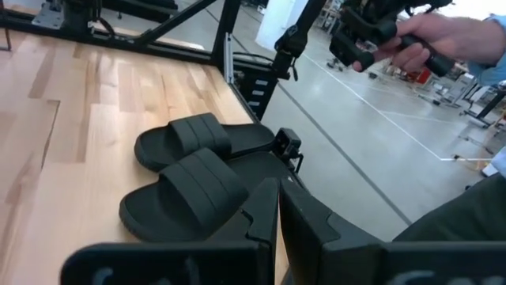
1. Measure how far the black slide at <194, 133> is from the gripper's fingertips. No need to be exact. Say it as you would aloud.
twenty-seven centimetres
